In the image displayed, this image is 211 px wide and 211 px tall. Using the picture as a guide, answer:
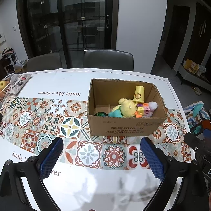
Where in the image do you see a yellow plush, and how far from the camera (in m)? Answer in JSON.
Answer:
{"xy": [128, 108], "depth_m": 0.320}

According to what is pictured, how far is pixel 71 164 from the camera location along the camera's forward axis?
0.955ft

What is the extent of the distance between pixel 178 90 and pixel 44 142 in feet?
7.367

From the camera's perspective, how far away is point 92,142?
350mm

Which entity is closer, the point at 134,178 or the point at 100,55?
the point at 134,178

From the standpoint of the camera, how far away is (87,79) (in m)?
0.562

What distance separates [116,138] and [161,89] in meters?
0.431

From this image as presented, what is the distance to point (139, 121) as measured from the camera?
0.257m

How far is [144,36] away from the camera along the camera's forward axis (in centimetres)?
96.8

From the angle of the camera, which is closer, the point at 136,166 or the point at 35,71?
the point at 136,166

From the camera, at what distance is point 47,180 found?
9.31 inches

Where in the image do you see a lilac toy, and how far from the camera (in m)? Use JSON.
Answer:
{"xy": [152, 105], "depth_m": 0.308}

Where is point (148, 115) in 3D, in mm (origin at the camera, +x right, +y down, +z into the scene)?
(149, 32, 318)

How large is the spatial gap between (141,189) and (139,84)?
381 mm

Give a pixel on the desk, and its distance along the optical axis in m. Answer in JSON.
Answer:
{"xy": [70, 183], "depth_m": 0.247}

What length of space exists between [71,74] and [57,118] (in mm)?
321

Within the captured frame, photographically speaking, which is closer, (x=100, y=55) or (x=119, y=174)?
(x=119, y=174)

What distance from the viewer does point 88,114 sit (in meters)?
0.243

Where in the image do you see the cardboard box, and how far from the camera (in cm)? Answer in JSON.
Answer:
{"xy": [125, 128], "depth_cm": 29.3}

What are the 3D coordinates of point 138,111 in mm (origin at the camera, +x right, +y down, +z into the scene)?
(106, 19, 312)

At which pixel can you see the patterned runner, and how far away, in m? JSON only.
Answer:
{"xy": [51, 123], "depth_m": 0.386}

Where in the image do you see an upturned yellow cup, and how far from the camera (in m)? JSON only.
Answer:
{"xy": [138, 94], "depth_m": 0.317}

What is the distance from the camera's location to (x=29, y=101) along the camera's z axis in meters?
0.451
